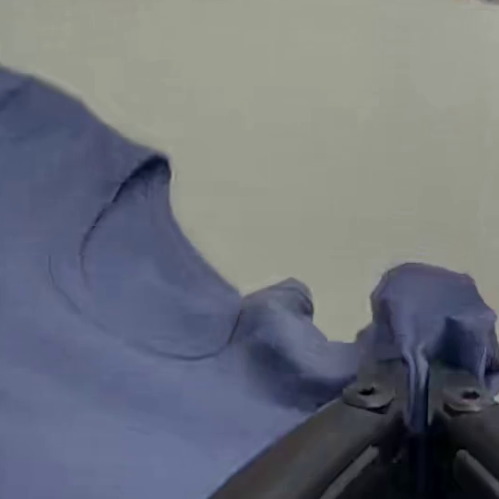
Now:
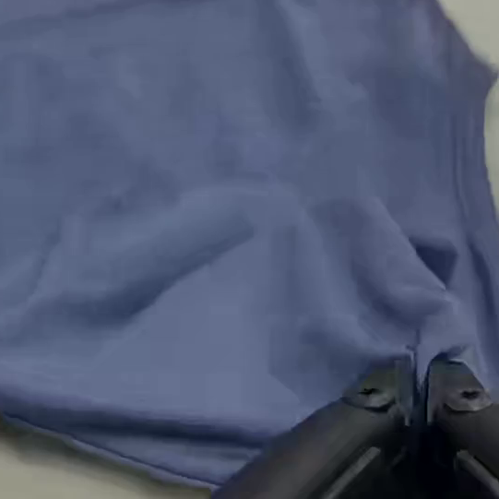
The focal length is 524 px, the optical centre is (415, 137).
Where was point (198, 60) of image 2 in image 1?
[32, 291]
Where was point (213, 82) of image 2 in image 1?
[46, 328]
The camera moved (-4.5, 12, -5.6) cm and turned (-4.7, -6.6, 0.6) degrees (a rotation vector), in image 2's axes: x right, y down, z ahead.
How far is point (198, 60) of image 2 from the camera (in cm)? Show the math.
Same point in image 1: (32, 291)
Lens distortion: too large to triangulate
Depth by eye ≈ 32.7 cm
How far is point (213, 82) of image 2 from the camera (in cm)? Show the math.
Same point in image 1: (46, 328)
Lens distortion: too large to triangulate
Depth by eye ≈ 31.3 cm
